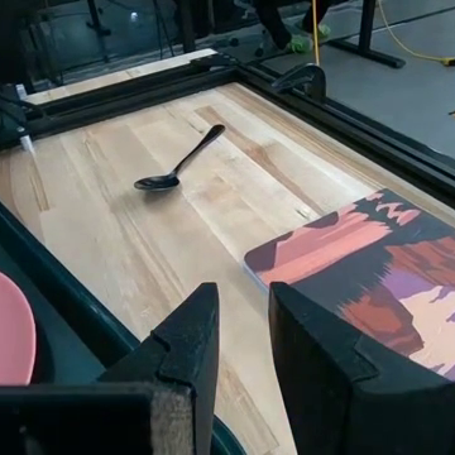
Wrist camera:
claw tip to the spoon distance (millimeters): 306
